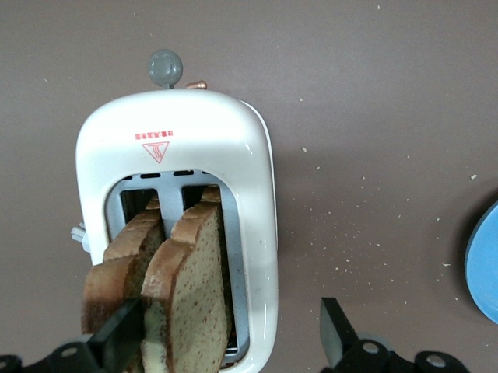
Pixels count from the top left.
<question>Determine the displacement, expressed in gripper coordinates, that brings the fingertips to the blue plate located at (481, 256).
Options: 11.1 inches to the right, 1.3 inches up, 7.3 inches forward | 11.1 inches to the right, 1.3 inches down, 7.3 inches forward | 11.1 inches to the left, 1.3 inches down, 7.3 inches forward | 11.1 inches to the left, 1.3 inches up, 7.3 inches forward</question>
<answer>11.1 inches to the right, 1.3 inches down, 7.3 inches forward</answer>
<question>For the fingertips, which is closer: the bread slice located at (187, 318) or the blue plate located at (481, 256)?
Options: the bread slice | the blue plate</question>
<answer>the bread slice</answer>
